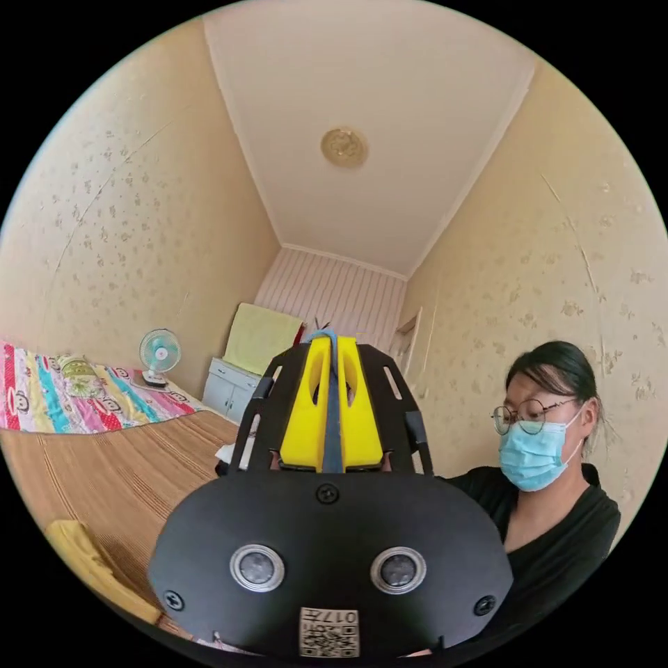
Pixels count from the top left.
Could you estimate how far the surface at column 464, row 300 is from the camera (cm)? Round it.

approx. 126 centimeters

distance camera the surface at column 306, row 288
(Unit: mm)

approx. 3209 millimeters

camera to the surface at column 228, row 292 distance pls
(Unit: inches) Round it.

approx. 97 inches

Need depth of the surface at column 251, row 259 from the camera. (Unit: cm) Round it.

approx. 269 centimeters

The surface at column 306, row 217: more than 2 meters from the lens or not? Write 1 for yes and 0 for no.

1

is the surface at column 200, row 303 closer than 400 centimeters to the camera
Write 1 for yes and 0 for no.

1

